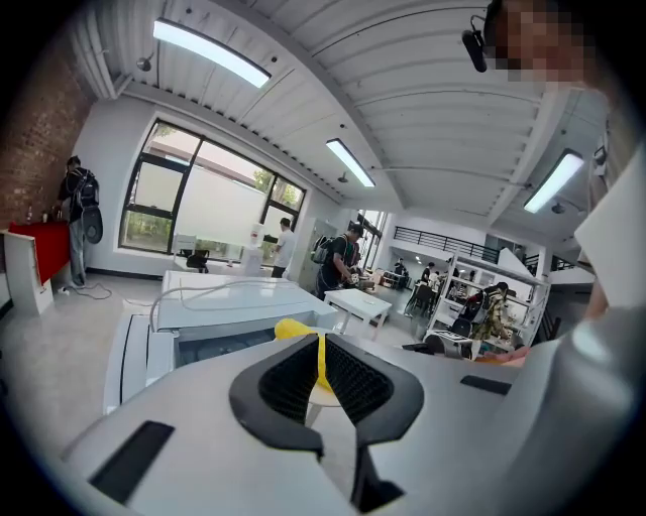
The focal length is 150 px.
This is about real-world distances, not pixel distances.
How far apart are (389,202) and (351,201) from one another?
1.152 meters

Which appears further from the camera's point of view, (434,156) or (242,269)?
(242,269)

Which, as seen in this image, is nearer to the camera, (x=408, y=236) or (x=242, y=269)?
(x=242, y=269)

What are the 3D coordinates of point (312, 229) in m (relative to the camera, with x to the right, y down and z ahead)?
(-0.238, -0.766, 3.507)

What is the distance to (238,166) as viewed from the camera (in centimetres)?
256.9

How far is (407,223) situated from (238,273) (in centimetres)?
554.9

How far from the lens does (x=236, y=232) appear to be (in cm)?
297.8

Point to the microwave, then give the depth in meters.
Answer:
[233,301], 0.326 meters

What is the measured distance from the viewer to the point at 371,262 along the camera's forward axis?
5.320 m

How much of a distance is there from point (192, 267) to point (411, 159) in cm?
378.1

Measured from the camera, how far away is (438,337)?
19.9cm

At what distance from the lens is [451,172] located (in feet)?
5.769

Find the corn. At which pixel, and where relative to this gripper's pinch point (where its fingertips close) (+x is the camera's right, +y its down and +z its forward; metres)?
(294, 330), offset (-0.050, 0.047, 0.102)

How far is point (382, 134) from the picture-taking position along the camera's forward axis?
64.52 inches

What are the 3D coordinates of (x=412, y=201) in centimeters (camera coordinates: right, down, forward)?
(213.4, -145.6, 319.1)

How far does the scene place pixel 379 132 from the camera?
63.71 inches

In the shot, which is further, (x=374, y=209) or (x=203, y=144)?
(x=374, y=209)

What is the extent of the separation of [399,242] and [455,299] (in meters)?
3.134

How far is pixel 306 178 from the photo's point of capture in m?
3.378
